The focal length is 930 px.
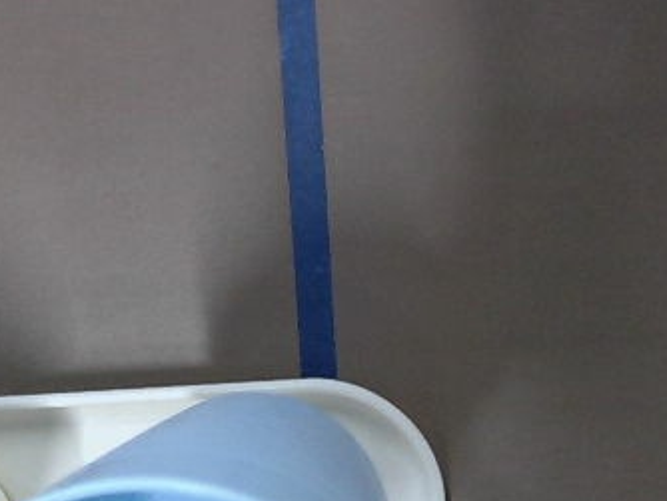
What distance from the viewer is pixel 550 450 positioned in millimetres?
252

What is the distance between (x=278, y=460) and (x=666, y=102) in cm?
15.1

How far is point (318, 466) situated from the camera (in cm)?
16.3

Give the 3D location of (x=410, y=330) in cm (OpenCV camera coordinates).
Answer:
(2.1, 2.2, 25.2)

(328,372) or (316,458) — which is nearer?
(316,458)

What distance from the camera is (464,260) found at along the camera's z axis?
25.0 centimetres

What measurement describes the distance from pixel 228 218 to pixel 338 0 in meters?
0.064

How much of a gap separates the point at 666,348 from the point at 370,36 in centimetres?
11.5

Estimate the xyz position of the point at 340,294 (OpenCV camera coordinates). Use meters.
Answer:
(0.002, 0.012, 0.252)

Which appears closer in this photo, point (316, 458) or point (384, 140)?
point (316, 458)

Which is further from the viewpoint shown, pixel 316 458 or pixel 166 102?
pixel 166 102

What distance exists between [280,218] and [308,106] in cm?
3.1

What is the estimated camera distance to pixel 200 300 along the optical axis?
0.254 metres

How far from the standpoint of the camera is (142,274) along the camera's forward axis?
0.836ft

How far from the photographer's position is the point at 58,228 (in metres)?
0.255

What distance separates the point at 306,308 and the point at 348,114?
2.10 inches

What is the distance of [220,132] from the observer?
251mm

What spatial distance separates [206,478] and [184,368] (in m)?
0.122

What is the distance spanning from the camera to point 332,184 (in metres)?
0.250

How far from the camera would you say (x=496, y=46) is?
0.802 ft

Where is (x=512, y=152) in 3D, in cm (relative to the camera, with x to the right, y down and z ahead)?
(4.7, -2.6, 24.7)
